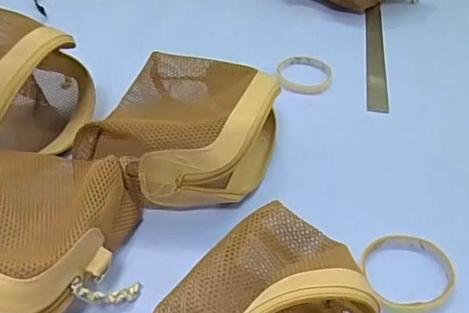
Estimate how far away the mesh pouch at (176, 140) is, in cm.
52.9
